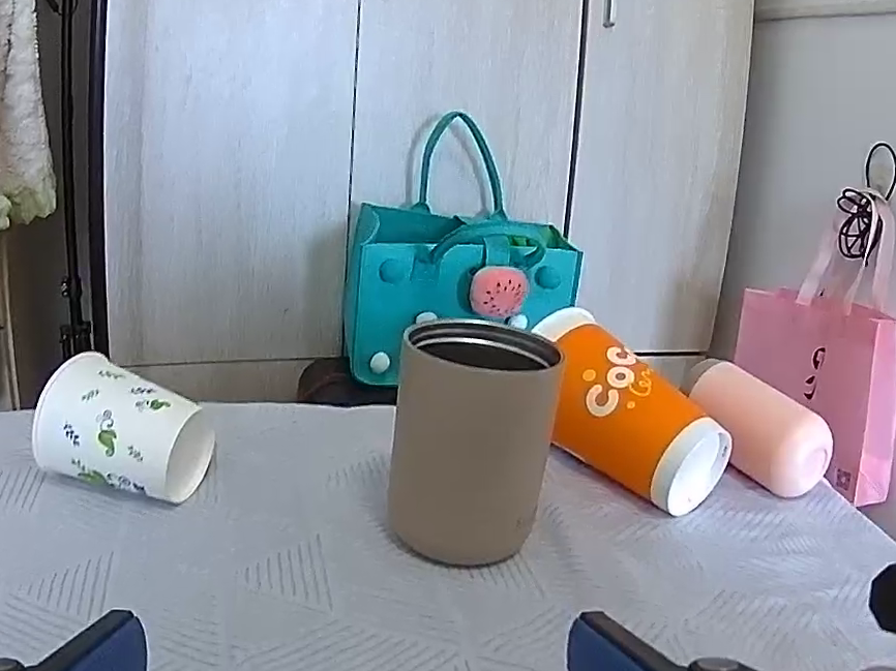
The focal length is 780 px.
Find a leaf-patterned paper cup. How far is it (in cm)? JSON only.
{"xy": [120, 429], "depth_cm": 37.6}
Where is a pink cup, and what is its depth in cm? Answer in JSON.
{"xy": [765, 426], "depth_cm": 44.7}
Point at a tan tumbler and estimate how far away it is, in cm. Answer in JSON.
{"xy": [471, 443], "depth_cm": 33.4}
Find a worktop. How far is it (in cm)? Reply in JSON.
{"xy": [297, 631], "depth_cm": 31.5}
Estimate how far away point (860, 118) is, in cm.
89.1
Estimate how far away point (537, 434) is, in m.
0.340
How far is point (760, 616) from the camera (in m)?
0.337
